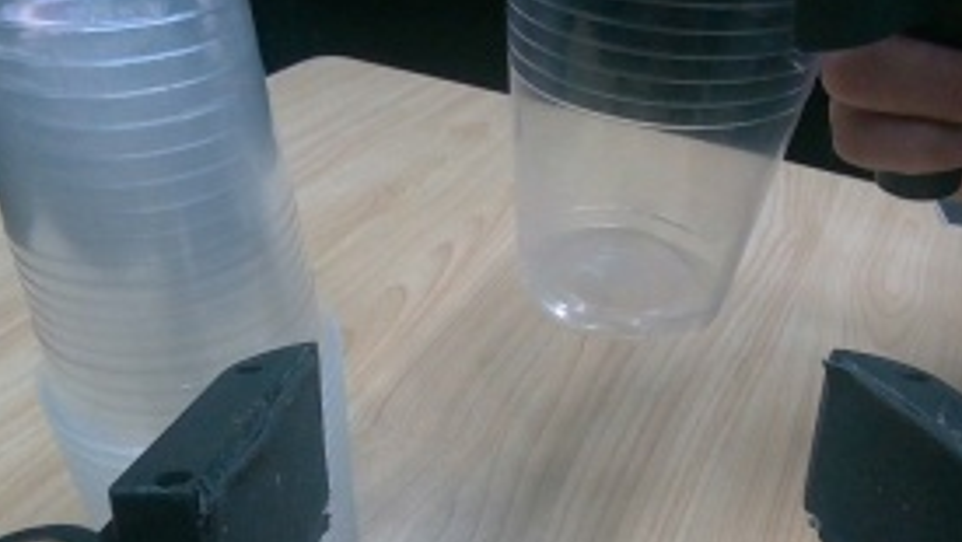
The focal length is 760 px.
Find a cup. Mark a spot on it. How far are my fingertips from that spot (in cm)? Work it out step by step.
Where the fingertips would meet: at (569, 418), depth: about 11.2 cm
Cup: at (662, 78), depth: about 13.3 cm
Ahead = object depth - fingertip depth = 13.3 - 11.2 = 2.1 cm
Right of the fingertips: about 1.9 cm
Down from the fingertips: about -5.9 cm
Distance = sqrt(ahead^2 + right^2 + down^2) = sqrt(2.1^2 + 1.9^2 + (-5.9)^2) = 6.5 cm
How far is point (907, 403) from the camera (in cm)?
8.7
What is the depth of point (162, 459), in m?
0.074
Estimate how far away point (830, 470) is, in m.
0.101
